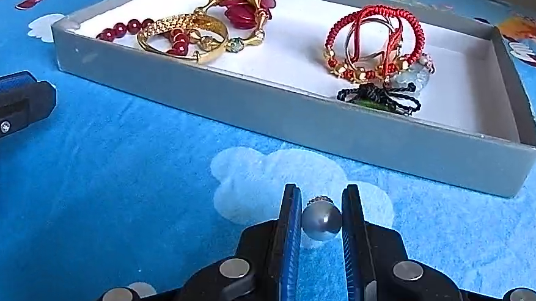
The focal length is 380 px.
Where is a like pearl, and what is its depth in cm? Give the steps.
Pixel: (322, 221)
Opposite edges: (319, 196), (323, 241)
Size in the image = √((323 − 319)² + (241 − 196)²) = 45 px
Actual size ≈ 1.5 cm
Distance from the camera = focal length × actual size / size in the image = 380 × 1.5 / 45 = 12.7 cm
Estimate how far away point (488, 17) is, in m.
0.43
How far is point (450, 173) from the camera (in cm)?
16.7
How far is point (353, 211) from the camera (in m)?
0.10
